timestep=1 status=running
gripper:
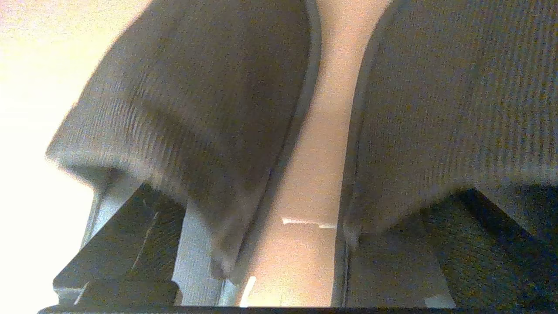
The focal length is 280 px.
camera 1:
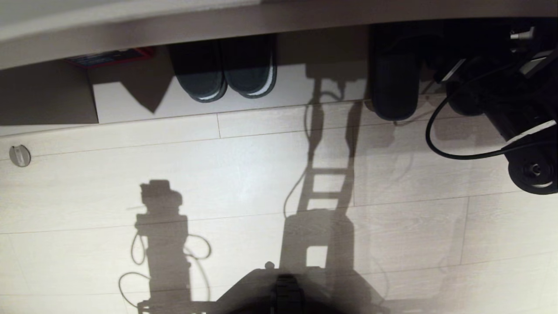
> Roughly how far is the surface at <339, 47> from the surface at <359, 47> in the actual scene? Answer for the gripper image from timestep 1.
0.010 m
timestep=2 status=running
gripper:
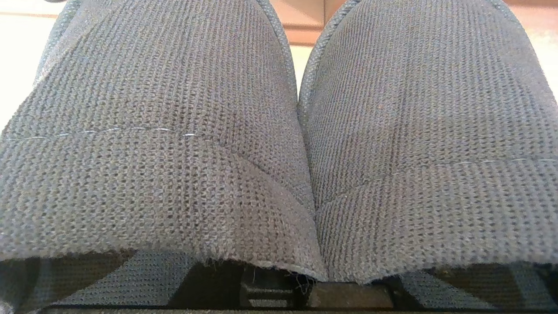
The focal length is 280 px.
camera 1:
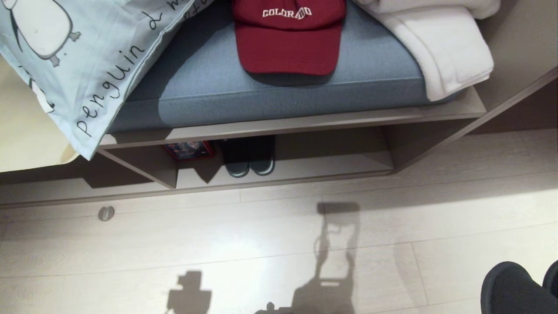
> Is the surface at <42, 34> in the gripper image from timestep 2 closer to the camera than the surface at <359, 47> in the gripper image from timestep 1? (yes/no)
no
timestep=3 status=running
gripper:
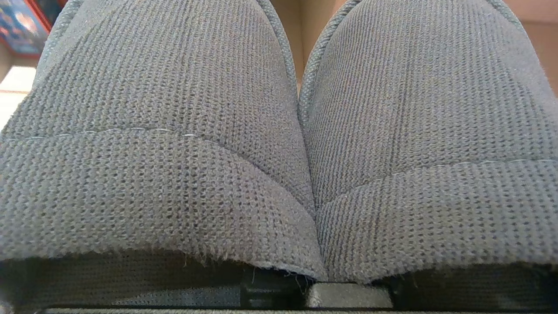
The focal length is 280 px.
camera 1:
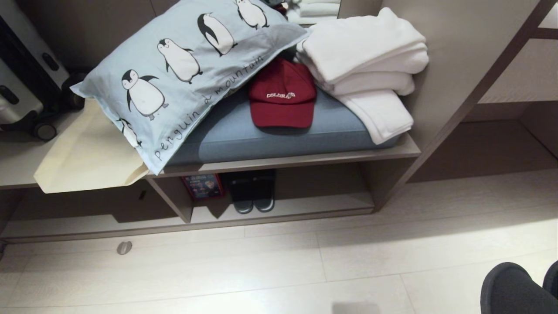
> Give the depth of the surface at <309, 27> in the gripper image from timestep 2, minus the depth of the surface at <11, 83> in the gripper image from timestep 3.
-0.112 m
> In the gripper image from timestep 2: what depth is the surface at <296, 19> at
0.584 m
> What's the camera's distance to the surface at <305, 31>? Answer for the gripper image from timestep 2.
0.600 m
